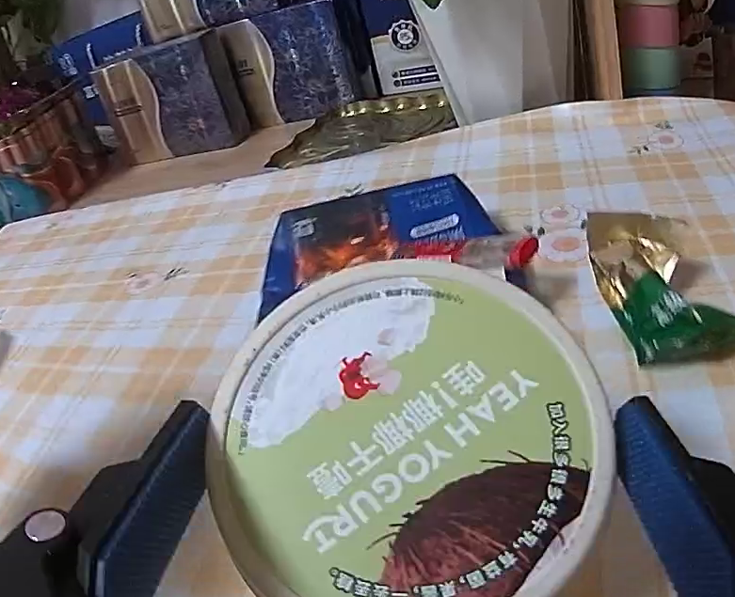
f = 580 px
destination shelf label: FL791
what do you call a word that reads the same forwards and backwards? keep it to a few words a palindrome
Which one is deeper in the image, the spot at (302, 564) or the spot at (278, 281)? the spot at (278, 281)
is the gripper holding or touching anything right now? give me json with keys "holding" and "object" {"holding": true, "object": "round tub with a green lid"}
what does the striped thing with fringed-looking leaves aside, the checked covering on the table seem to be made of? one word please fabric
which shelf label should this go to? it should go to the shelf labelled FL791.
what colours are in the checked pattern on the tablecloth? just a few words yellow-orange and white
